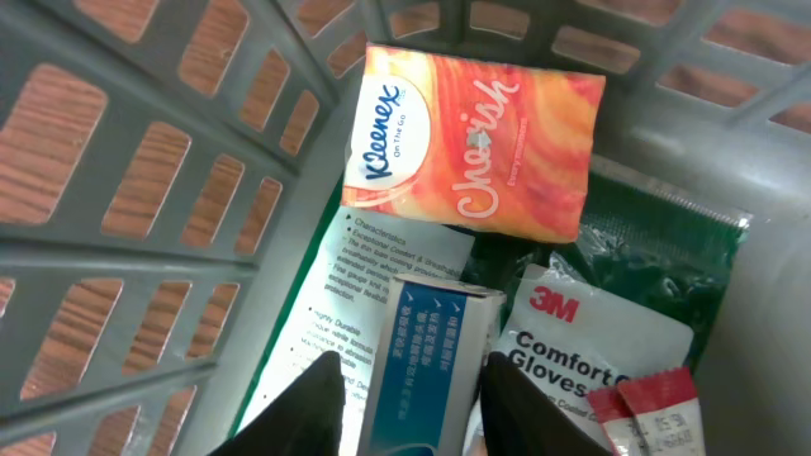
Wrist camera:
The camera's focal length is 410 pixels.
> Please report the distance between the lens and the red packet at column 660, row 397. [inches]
4.9
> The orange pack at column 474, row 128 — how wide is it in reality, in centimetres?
4.9
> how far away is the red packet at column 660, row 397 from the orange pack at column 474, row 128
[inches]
4.0
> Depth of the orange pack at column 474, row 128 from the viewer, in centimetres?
12.3
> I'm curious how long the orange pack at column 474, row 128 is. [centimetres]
7.2
